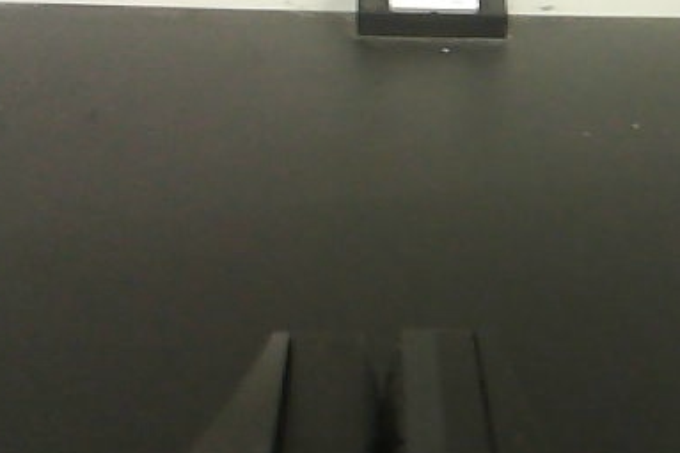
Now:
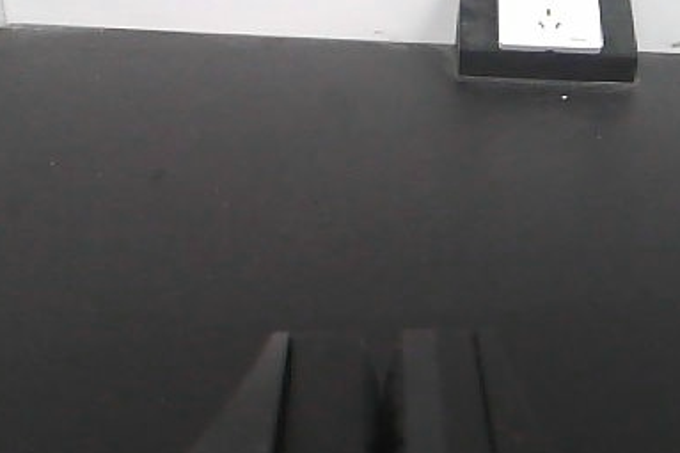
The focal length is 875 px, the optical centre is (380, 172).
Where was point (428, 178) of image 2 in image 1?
[326, 111]
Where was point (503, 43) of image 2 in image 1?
[394, 6]
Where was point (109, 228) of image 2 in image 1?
[56, 152]
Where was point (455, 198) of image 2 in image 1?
[347, 124]
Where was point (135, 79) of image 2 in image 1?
[70, 43]
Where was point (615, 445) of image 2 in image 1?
[455, 275]
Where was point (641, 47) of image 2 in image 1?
[512, 8]
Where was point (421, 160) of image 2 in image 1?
[321, 99]
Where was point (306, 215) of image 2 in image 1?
[223, 140]
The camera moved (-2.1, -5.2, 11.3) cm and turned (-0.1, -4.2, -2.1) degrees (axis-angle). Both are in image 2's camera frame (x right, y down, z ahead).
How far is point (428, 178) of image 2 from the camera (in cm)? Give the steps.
Same point in image 1: (326, 111)
Lens distortion: small
Corrected for the turn = (326, 111) rotated by (0.1, 4.2, 2.1) degrees = (392, 109)
Shift in y = 109 - 178 = -69 px
Pixels from centre = 109 - 172 = -63 px
Depth = (focal length * move down - pixels from centre * move ahead) / shift = (875 * (-5.2) - (-63) * 11.3) / (-69) = (-4550 - (-711.9)) / (-69) = -3838.1 / (-69) = 55.6 cm
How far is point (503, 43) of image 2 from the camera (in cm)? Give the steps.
Same point in image 1: (394, 6)
Lens distortion: small
Corrected for the turn = (394, 6) rotated by (0.1, 4.2, 2.1) degrees = (464, 6)
Shift in x = 464 - 503 = -39 px
Pixels from centre = 464 - 380 = 84 px
Depth = (focal length * move right - pixels from centre * move ahead) / shift = (875 * (-2.1) - 84 * 11.3) / (-39) = (-1837.5 - 949.2) / (-39) = -2786.7 / (-39) = 71.5 cm
